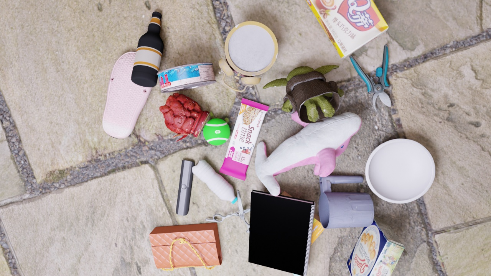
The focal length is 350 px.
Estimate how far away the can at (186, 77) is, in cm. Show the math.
Edge pixels: (159, 81), (214, 72)
Physical size ≈ 12.7 cm
Size in the image = √((214 - 159)² + (81 - 72)²) = 56 px
Depth = focal length · physical size / size in the image = 350 · 12.7 / 56 = 79.4 cm
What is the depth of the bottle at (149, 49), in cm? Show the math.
Edge pixels: (156, 11), (142, 86)
Physical size ≈ 18.2 cm
Size in the image = √((156 - 142)² + (86 - 11)²) = 76 px
Depth = focal length · physical size / size in the image = 350 · 18.2 / 76 = 83.8 cm
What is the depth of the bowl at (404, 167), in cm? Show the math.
Edge pixels: (365, 171), (435, 171)
Physical size ≈ 16.2 cm
Size in the image = 435 - 365 = 70 px
Depth = focal length · physical size / size in the image = 350 · 16.2 / 70 = 81.0 cm
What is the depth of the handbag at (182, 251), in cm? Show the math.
Edge pixels: (151, 249), (220, 243)
Physical size ≈ 17.9 cm
Size in the image = √((220 - 151)² + (249 - 243)²) = 69 px
Depth = focal length · physical size / size in the image = 350 · 17.9 / 69 = 90.8 cm
